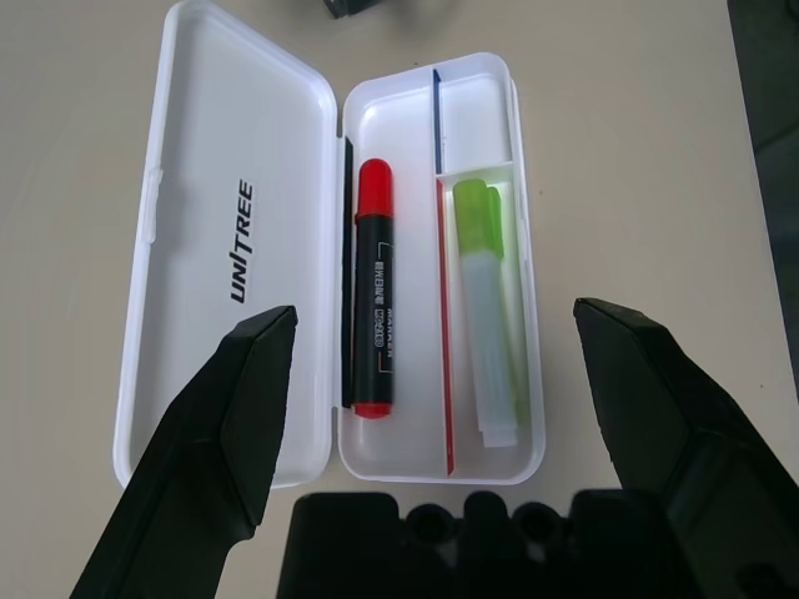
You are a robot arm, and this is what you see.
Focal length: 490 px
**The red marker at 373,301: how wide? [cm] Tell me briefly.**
Maybe 1.6 cm.

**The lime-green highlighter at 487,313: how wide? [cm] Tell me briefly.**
Maybe 1.6 cm.

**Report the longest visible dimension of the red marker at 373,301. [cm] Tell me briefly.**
I'd say 12.1 cm.

